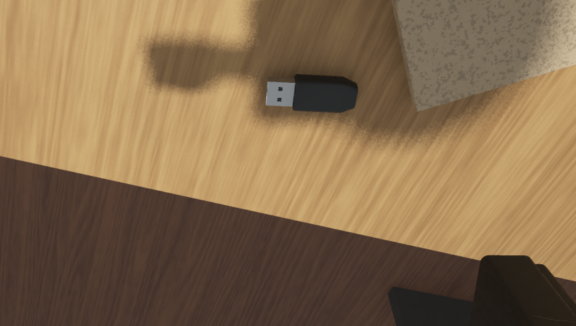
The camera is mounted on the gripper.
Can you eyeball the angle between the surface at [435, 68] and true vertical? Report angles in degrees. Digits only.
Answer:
90
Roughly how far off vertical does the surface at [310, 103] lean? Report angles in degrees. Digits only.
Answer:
90
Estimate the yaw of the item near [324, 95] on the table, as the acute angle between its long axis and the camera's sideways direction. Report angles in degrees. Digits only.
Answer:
6
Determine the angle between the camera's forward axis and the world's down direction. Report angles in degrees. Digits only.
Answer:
38
